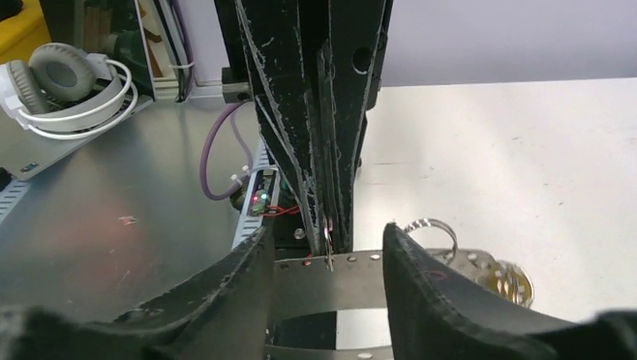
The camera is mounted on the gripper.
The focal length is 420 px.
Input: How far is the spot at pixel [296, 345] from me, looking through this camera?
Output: I'd say 399 millimeters.
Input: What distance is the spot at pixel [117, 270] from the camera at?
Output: The spot at pixel [117, 270] sits about 491 millimeters away.
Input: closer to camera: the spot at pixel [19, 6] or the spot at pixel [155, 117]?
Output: Going with the spot at pixel [155, 117].
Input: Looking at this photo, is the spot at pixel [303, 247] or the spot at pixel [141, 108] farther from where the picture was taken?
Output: My answer is the spot at pixel [141, 108].
